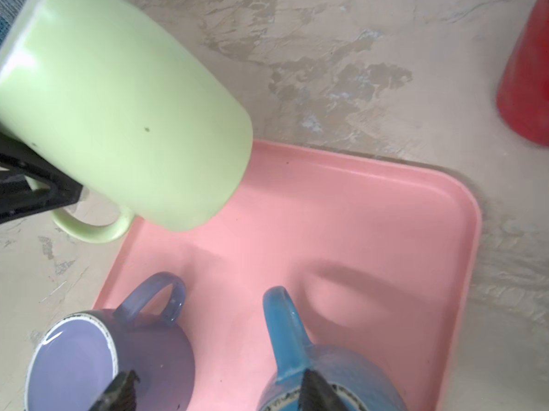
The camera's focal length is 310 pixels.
Could you estimate how far the spot at [499, 295] is from the camera?

8.8 inches.

How far back from the lens is the spot at [495, 191]?

9.8 inches.

I need the actual distance from the spot at [495, 191] to the spot at [457, 403], not the on-screen one.

5.3 inches.

Next, the distance between the spot at [464, 180] and the spot at [62, 108].

10.3 inches.

